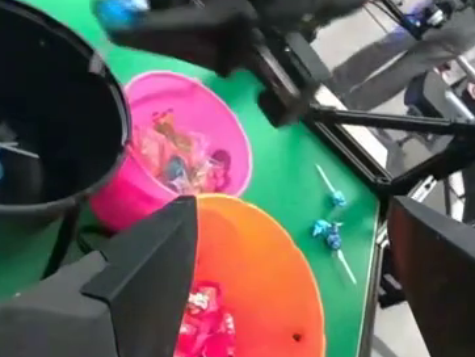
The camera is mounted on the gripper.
To look directly at the pink bucket seen at (135, 194), should a person sharing the camera's viewpoint turn left or right?
A) right B) left
=> B
Pushing the pink bucket seen at (135, 194) from its left side in the image, would it travel toward the middle or the edge of the photo?
A) the edge B) the middle
=> B
